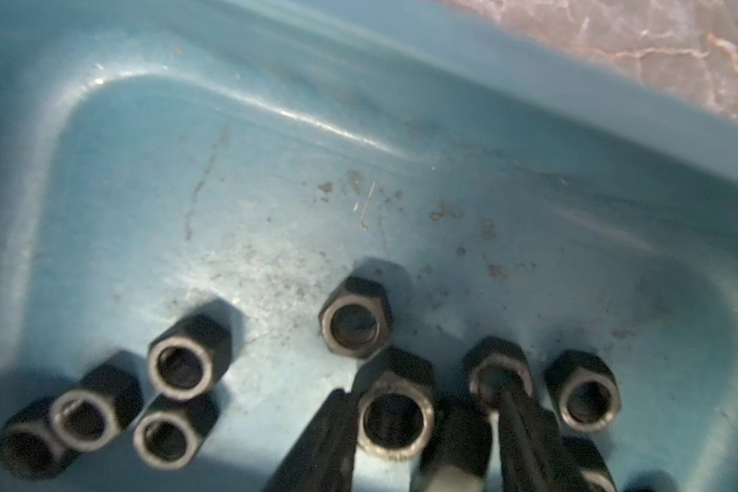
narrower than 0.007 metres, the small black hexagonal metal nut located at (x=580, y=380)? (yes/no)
no
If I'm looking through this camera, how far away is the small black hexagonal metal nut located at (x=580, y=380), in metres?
0.102
